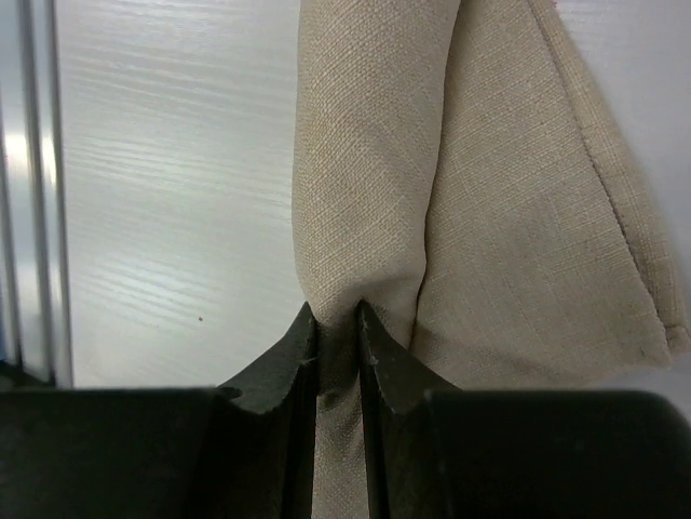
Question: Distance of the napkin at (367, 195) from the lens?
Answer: 12.2 centimetres.

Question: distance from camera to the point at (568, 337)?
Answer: 12.9 centimetres.

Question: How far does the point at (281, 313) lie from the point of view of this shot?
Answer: 17.7 centimetres.

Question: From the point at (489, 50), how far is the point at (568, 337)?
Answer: 9.0 centimetres.

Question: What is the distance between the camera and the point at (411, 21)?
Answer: 11.4 centimetres.

